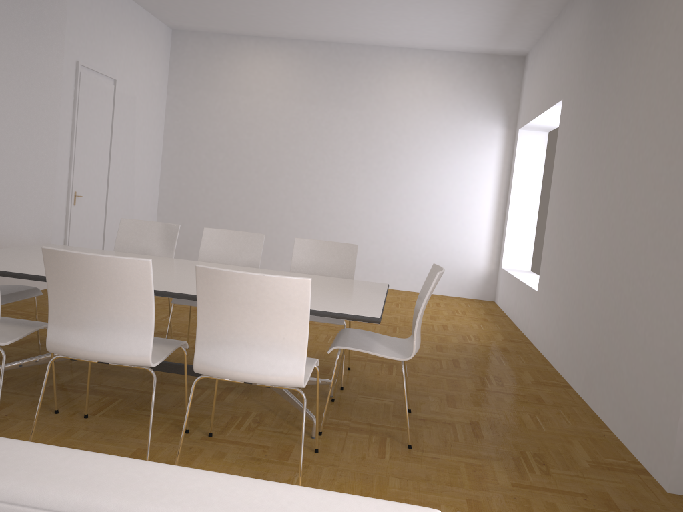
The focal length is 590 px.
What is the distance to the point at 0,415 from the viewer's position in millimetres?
2948

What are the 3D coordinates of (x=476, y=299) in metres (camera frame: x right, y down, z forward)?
(1.97, 0.81, 8.61)

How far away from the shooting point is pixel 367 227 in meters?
8.72

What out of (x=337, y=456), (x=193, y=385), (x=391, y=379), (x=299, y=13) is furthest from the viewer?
(x=299, y=13)

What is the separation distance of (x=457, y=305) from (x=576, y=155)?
10.6 feet

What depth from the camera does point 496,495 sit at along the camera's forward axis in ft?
8.73

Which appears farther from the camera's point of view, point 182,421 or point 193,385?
point 182,421

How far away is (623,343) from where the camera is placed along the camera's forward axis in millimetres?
3622

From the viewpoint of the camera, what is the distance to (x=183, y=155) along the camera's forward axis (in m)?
8.96

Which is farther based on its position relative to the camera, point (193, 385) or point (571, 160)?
point (571, 160)

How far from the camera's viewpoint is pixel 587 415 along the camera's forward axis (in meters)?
3.90

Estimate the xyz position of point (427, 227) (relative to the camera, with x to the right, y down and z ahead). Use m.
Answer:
(1.26, -0.24, 8.62)

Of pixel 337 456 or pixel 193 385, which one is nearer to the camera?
pixel 193 385

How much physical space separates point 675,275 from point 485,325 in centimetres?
374

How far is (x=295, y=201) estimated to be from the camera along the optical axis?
8.82 m

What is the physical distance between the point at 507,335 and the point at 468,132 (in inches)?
134

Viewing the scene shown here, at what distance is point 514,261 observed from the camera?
8290mm

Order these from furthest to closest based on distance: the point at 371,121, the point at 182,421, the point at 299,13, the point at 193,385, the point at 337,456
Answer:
the point at 371,121
the point at 299,13
the point at 182,421
the point at 337,456
the point at 193,385

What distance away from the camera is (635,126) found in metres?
3.83

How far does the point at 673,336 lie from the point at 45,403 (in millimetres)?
3288

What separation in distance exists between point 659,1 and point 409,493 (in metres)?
3.26

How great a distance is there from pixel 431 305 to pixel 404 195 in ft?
5.99

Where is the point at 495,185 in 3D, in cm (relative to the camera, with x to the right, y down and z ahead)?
(221, -83, 848)
